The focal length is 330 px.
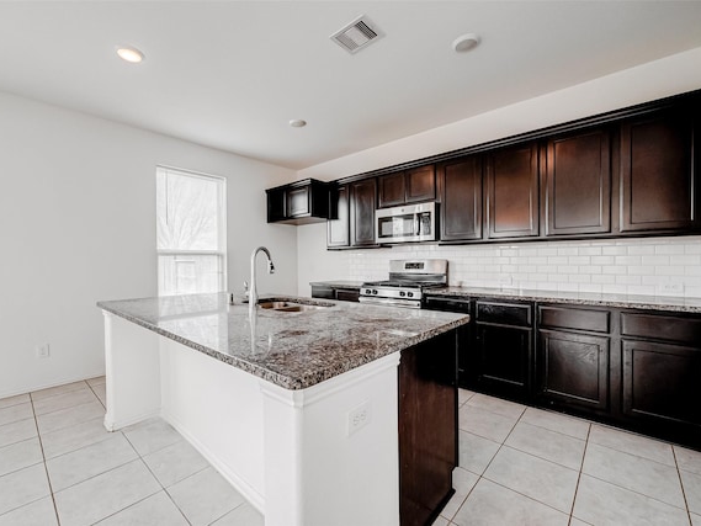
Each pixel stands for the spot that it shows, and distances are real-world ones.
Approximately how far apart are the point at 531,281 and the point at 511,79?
1.81 metres

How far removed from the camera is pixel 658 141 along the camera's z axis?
7.89 ft

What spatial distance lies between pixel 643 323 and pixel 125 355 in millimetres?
3574

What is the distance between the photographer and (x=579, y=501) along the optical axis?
170 cm

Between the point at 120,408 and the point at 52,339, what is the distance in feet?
4.95

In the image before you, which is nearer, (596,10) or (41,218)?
(596,10)

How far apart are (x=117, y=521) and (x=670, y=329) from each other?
3.29 meters

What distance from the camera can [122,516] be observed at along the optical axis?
60.0 inches

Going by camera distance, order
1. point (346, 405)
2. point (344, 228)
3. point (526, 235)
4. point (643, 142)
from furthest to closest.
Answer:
1. point (344, 228)
2. point (526, 235)
3. point (643, 142)
4. point (346, 405)

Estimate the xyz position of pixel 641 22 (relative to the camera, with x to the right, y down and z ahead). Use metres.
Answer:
(1.88, -1.56, 2.22)

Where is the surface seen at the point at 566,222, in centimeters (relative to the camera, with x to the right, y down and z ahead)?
(176, -33, 278)

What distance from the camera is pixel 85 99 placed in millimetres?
2968

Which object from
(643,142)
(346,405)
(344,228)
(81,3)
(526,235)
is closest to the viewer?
(346,405)

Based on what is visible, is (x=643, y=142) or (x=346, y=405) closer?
(x=346, y=405)

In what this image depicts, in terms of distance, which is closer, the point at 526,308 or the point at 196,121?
the point at 526,308

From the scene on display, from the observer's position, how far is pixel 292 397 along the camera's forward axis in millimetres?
909

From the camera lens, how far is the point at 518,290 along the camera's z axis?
324 cm

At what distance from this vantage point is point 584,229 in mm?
2699

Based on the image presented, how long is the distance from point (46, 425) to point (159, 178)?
8.87 feet

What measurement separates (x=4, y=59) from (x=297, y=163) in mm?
3235

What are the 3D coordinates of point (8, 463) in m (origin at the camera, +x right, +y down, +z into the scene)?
(-2.03, 1.19, 1.89)

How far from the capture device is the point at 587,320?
2.48 m

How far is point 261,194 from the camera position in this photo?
4.96m
